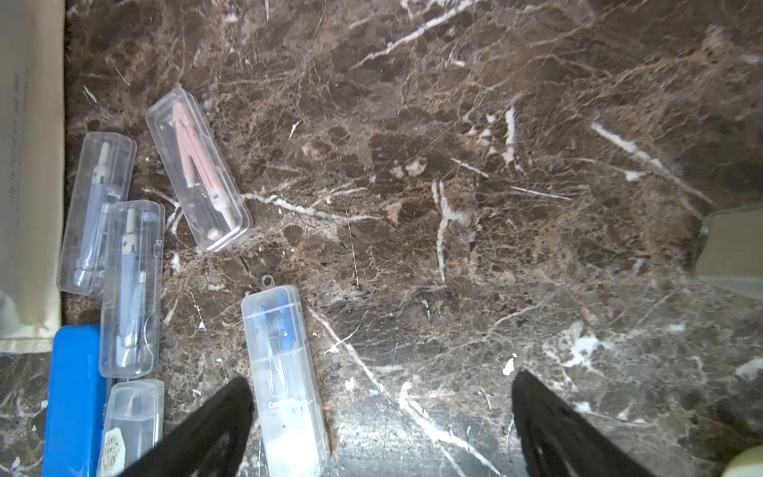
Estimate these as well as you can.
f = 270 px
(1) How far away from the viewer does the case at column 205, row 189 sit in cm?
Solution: Maybe 22.5 centimetres.
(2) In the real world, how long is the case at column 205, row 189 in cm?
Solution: 13.9 centimetres.
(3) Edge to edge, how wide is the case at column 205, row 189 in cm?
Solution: The case at column 205, row 189: about 4.9 centimetres.
